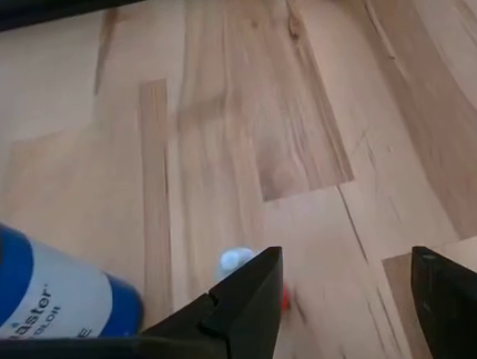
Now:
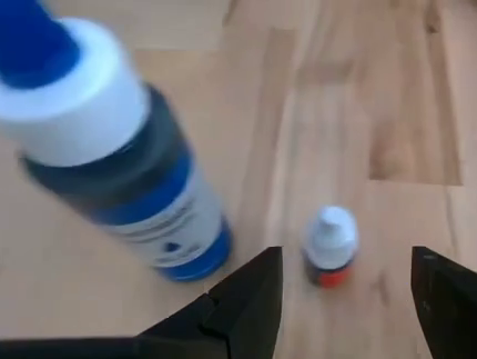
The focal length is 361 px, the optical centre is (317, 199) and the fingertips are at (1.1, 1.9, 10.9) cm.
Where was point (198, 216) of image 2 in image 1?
[67, 304]
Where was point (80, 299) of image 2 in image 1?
out of view
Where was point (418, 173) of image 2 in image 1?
[310, 181]
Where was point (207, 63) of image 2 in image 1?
[86, 138]
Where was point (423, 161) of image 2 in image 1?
[312, 167]
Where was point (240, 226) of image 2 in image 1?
[146, 289]
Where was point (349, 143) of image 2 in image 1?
[238, 173]
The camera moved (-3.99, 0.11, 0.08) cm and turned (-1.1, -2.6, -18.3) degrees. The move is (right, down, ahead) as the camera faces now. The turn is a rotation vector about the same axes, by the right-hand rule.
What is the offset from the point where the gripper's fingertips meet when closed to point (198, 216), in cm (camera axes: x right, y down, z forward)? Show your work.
In image 1: (67, 304)
Lens distortion: small
Without the rotation = (67, 304) rotated by (1.1, 2.6, 18.3) degrees = (73, 215)
Shift in x = 73 - 198 = -125 px
Pixels from centre = 73 - 317 = -244 px
Depth = (focal length * move right - pixels from centre * move ahead) / shift = (361 * (-3.99) - (-244) * 0.08) / (-125) = (-1440.39 - (-19.52)) / (-125) = -1420.87 / (-125) = 11.4 cm
Right of the camera = (x - centre x) * depth / focal length = (198 - 317) * 11.4 / 361 = -3.8 cm
Down from the camera = (y - centre y) * depth / focal length = (216 - 199) * 11.4 / 361 = 0.5 cm
Offset = (right, down, depth) - fingertips = (-3.8, 0.5, 11.4) - (1.1, 1.9, 10.9) = (-4.9, -1.4, 0.5) cm
Between the fingers? maybe
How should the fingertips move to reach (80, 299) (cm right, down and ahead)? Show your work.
In image 1: out of view, so can't triangulate
Depth by eye: about 13.9 cm
Right of the camera: about -9.3 cm
Down from the camera: about 3.9 cm
Offset = (right, down, depth) - fingertips = (-9.3, 3.9, 13.9) - (1.1, 1.9, 10.9) = (-10.4, 2.0, 3.0) cm
Between the fingers? no
